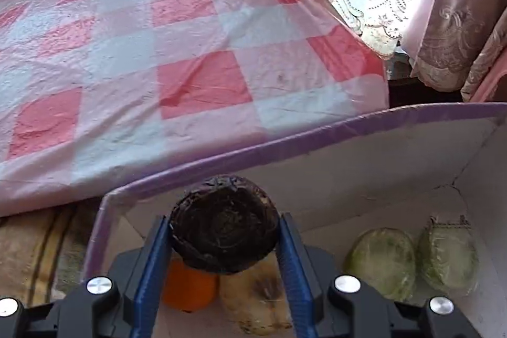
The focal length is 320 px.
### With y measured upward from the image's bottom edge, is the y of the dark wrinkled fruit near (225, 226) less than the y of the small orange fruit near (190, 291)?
No.

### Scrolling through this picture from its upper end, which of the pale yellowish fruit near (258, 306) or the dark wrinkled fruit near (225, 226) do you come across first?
The dark wrinkled fruit.

